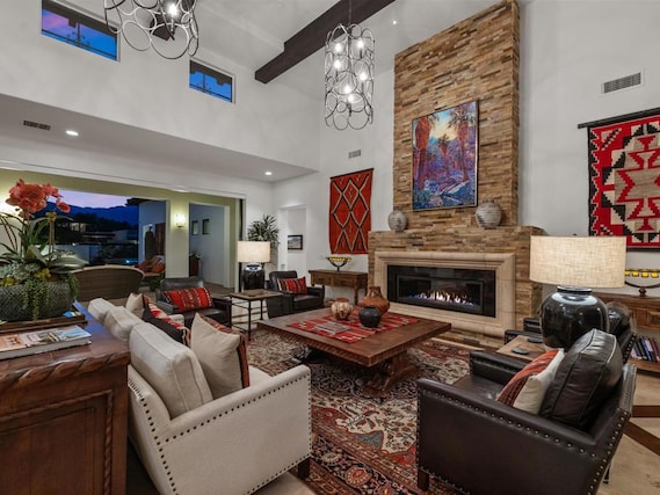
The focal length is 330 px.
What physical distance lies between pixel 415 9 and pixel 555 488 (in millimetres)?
5212

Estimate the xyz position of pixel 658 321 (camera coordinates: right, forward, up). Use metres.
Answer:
(2.91, 2.93, -0.66)

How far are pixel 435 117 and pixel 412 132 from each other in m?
0.41

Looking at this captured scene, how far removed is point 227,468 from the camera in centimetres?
133

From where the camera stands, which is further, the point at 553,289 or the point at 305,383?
the point at 553,289

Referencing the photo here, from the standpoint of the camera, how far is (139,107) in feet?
14.4

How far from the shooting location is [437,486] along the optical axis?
5.32 feet

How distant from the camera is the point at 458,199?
4644mm

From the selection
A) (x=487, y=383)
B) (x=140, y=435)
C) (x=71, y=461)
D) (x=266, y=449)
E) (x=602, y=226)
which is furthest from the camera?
(x=602, y=226)

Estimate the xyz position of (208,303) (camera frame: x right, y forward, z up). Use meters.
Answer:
(-1.48, 3.93, -0.67)

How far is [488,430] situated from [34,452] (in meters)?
1.55

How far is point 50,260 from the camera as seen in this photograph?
1359mm

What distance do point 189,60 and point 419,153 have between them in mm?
3808

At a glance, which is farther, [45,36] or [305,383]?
[45,36]

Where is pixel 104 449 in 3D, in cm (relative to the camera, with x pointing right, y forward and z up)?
(-74, 105, -66)

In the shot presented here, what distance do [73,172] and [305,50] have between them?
4185 mm

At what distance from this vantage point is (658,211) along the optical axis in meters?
3.36

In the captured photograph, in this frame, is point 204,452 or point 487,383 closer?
point 204,452

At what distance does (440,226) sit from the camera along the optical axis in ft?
15.8

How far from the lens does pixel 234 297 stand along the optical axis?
4172 mm

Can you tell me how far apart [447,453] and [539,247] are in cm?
148

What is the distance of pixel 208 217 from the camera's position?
1016 centimetres

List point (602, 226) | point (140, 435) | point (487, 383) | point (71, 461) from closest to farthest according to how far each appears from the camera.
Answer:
1. point (71, 461)
2. point (140, 435)
3. point (487, 383)
4. point (602, 226)
